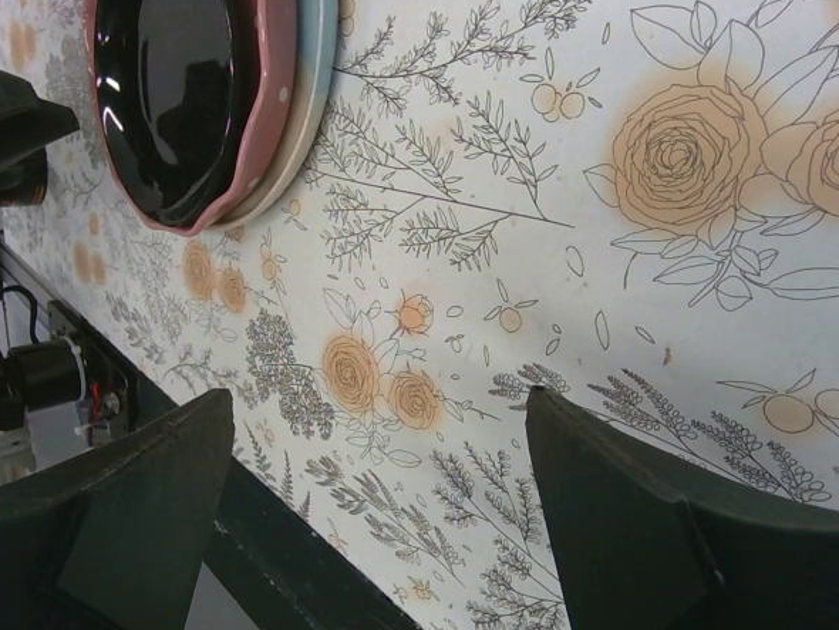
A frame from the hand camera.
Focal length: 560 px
The approach depth from the fingertips to the plate near (316, 56) is about 158 millimeters.
Relative to the end effector, the plate near (316, 56) falls on the left.
